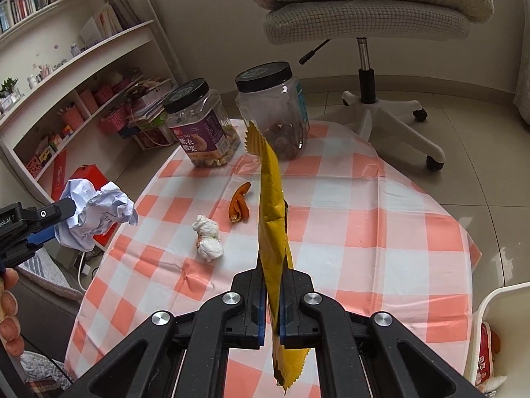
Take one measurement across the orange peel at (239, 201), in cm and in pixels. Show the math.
True size ≈ 5.8 cm
Opposite edges: (238, 222), (240, 186)
Size in pixels = √((240 − 238)² + (222 − 186)²) = 36 px
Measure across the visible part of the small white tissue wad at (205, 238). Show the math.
True size ≈ 3.3 cm
Opposite edges: (197, 240), (220, 235)
Size in pixels = √((220 − 197)² + (240 − 235)²) = 24 px
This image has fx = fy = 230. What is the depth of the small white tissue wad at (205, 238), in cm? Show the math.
Depth = focal length × true size / size in pixels = 230 × 3.3 / 24 = 31.6 cm
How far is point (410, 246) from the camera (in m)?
0.23
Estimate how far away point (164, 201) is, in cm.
43.1
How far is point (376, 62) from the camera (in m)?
0.91
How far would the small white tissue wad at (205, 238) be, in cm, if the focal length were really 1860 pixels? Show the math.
Depth = focal length × true size / size in pixels = 1860 × 3.3 / 24 = 255.8 cm
